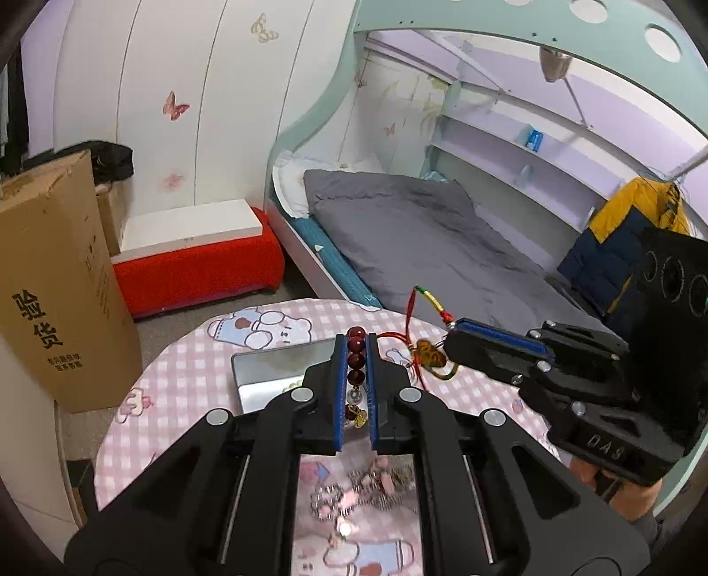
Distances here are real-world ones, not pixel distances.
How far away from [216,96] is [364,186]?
2.684ft

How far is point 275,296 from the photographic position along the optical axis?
4.317 ft

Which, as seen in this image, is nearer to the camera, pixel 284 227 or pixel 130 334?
pixel 130 334

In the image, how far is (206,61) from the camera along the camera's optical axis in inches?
29.37

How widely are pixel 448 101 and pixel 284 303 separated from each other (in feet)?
6.066

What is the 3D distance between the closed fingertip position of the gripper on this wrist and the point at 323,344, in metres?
0.144

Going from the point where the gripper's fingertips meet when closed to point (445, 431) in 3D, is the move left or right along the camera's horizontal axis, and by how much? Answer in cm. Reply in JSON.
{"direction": "right", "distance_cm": 2.4}

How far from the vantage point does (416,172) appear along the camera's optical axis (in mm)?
1850

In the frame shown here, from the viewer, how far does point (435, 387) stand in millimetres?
324

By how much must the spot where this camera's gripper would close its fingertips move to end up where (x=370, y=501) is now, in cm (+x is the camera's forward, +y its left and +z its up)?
(6.3, -1.4, -18.3)

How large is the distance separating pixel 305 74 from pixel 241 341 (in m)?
1.254

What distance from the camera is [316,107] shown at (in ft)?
3.827

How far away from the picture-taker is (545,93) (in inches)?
40.97

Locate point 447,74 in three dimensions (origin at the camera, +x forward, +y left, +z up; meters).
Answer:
(1.388, -0.608, 1.313)

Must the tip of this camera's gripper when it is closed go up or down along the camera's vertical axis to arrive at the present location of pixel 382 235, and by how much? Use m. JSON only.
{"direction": "up", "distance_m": 0.180}

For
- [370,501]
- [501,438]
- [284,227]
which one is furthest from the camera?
[284,227]

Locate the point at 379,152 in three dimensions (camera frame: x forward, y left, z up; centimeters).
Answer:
(157.7, -14.9, 74.4)

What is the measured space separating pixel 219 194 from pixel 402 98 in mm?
1176

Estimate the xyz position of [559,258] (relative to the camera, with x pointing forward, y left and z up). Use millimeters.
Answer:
(1210, -1133, 83)

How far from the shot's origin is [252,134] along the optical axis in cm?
110.3

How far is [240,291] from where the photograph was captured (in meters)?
1.175

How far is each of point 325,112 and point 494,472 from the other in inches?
57.21

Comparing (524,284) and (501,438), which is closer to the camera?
(501,438)

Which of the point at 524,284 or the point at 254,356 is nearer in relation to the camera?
the point at 254,356

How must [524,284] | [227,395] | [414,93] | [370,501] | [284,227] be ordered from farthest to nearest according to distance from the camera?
[414,93]
[284,227]
[524,284]
[227,395]
[370,501]

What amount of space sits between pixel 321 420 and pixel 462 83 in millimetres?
2099

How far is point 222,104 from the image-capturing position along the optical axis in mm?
924
